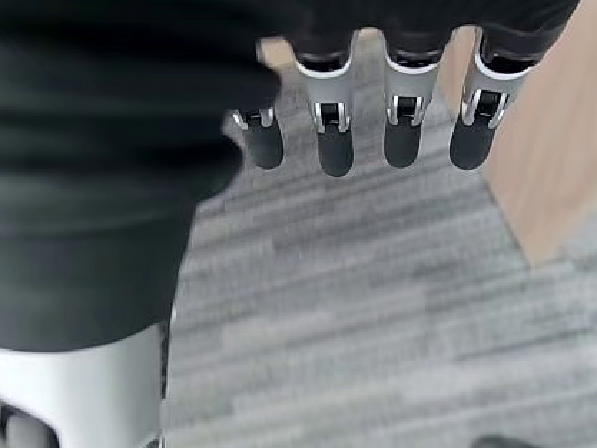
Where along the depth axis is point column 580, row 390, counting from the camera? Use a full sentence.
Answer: The depth of point column 580, row 390 is 525 millimeters.
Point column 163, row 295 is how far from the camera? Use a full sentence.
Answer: The estimated depth of point column 163, row 295 from the camera is 92 millimeters.
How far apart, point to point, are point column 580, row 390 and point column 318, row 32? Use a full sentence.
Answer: The distance of point column 580, row 390 from point column 318, row 32 is about 593 millimeters.
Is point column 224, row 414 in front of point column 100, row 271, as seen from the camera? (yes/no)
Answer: no
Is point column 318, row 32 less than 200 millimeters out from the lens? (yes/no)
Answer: yes
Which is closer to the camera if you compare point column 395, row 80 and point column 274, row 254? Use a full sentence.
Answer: In the comparison between point column 395, row 80 and point column 274, row 254, the closer to the camera is point column 395, row 80.
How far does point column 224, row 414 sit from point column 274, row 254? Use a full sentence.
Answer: Taking depth into account, point column 274, row 254 and point column 224, row 414 are 242 millimeters apart.
